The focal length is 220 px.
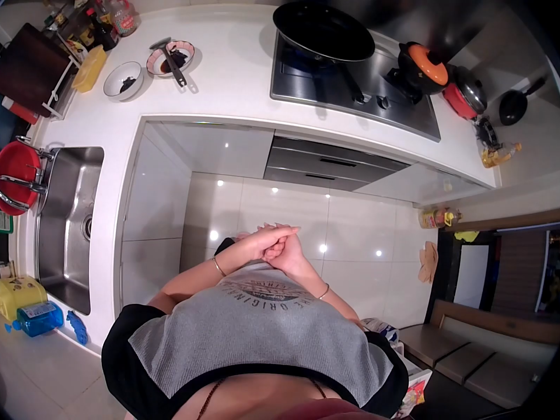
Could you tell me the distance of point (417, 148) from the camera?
2.229 feet

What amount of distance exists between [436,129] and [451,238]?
5.512 ft

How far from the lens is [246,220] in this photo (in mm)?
1398

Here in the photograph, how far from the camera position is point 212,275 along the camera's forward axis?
0.40m

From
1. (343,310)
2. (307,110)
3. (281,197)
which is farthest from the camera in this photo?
(281,197)

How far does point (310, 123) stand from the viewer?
2.024ft

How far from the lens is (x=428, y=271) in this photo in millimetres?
1627

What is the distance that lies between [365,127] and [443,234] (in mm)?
1817

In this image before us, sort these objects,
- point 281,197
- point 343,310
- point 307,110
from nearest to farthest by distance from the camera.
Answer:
point 343,310
point 307,110
point 281,197

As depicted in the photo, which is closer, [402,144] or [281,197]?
[402,144]

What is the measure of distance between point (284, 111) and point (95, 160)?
830mm

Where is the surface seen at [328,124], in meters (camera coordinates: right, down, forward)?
(0.153, -0.264, 0.622)

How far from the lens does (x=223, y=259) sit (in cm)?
41.5

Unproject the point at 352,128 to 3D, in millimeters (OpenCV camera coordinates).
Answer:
(239, -260, 631)

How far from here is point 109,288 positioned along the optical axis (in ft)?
1.53

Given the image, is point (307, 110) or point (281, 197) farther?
point (281, 197)

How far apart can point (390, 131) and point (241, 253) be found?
2.044 feet

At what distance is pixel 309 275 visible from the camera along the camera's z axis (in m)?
0.43

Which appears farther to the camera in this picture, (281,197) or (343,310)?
(281,197)

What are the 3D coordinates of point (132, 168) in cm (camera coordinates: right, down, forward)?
(-45.8, -12.6, 54.7)

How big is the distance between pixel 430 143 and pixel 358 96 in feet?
1.65

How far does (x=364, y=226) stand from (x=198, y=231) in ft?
3.83

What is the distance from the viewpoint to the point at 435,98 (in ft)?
2.27
